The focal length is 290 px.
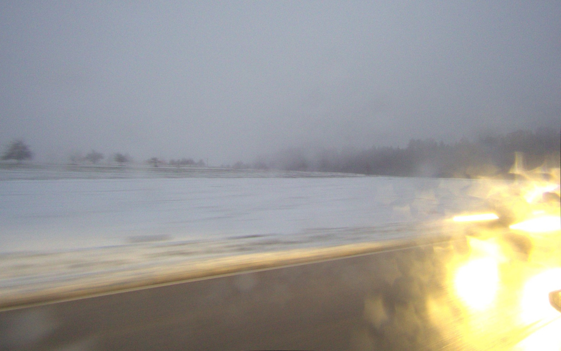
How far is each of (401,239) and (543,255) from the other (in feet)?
9.00

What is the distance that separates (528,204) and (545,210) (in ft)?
1.20

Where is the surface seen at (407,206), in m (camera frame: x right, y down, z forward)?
(6.31, 1.42, 14.55)

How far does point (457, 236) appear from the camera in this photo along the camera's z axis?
7972mm

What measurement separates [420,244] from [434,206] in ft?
30.6

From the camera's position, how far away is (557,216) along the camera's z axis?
7.12 m

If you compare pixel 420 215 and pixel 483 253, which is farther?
pixel 420 215

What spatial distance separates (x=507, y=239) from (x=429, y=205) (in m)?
8.03

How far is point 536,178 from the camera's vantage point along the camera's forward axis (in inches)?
288

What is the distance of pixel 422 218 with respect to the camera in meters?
12.7

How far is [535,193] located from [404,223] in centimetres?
459

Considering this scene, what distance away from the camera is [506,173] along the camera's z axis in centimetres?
776

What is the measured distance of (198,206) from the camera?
11.5m

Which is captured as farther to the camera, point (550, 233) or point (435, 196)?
point (435, 196)

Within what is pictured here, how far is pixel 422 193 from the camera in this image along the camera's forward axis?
72.4ft

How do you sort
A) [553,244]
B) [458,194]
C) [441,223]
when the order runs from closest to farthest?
1. [553,244]
2. [441,223]
3. [458,194]

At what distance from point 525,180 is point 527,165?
1.21 ft

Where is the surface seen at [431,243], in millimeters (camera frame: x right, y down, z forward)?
(3688, 1565, 7137)

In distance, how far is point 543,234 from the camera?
722 cm

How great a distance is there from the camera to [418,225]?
11.5 metres

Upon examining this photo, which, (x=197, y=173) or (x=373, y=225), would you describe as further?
(x=197, y=173)

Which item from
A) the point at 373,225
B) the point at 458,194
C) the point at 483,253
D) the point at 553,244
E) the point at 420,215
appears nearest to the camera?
the point at 553,244

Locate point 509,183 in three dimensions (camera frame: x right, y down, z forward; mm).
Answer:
(6131, 146, 7767)
